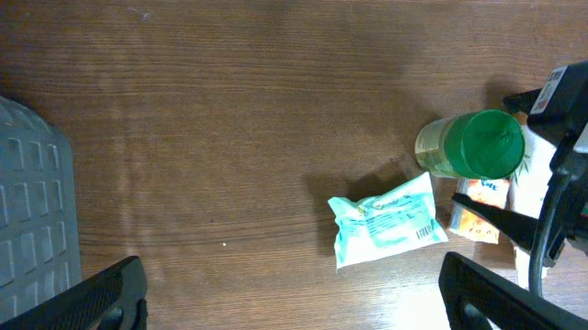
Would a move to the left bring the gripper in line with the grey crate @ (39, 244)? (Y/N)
Y.

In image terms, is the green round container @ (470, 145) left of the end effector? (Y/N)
N.

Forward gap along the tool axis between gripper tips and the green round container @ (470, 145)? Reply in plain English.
The gripper's remaining advance to be level with the green round container @ (470, 145) is 7.1 inches.

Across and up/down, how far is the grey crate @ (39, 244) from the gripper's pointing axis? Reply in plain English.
The alignment correction needed for the grey crate @ (39, 244) in the end effector's frame is 7.9 inches to the left and 3.4 inches down.

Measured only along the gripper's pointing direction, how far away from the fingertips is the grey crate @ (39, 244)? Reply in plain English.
In the gripper's forward direction, the gap from the tips to the grey crate @ (39, 244) measures 4.3 inches.

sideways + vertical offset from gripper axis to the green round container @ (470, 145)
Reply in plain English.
Aligning the claw with the green round container @ (470, 145) in gripper coordinates takes 6.3 inches to the right and 1.2 inches down.

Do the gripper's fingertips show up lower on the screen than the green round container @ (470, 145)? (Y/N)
Y.

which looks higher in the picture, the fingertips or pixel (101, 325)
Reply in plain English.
In the picture, the fingertips appear higher than pixel (101, 325).

